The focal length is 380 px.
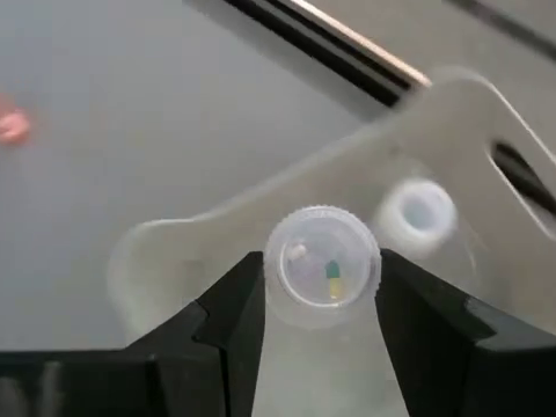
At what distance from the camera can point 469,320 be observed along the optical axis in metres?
0.065

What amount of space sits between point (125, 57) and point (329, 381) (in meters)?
0.258

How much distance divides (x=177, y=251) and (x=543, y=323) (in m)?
0.189

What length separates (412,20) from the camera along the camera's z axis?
1204 millimetres

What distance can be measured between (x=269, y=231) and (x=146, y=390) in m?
0.201

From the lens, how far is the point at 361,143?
195 millimetres

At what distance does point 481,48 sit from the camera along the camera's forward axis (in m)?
1.160

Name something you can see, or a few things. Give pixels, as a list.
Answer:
- small clear bottle [321,265]

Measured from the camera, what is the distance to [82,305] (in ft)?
0.742

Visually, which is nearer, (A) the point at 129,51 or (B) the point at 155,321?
(B) the point at 155,321

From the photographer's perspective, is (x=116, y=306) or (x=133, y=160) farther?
(x=133, y=160)

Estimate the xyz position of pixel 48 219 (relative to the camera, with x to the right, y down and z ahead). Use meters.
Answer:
(-0.145, 0.007, 0.242)

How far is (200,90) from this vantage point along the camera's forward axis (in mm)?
267

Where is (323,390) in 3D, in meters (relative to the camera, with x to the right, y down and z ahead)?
(0.026, 0.101, 0.209)

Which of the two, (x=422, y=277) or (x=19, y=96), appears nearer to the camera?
(x=422, y=277)

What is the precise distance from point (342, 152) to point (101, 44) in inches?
8.07

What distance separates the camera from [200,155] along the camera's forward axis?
0.252 meters

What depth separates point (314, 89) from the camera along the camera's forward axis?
0.867ft
